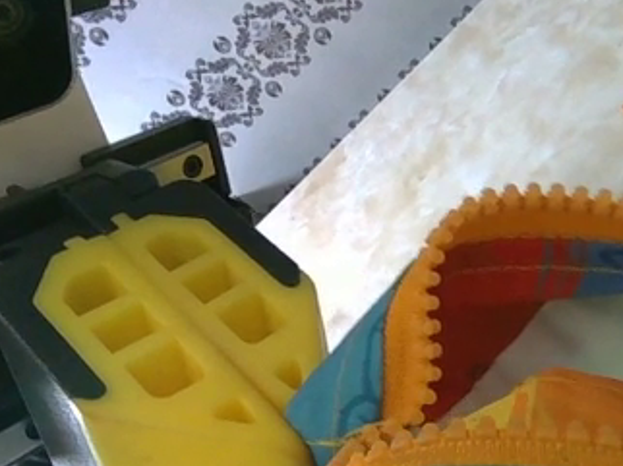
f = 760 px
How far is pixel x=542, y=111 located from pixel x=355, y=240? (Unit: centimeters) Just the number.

14.1

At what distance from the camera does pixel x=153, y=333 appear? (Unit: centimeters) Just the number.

13.2

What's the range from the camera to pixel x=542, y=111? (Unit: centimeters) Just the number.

42.7

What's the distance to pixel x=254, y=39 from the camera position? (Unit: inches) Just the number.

24.9

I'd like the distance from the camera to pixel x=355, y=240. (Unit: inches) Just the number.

19.5

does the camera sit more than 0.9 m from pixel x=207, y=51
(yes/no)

no

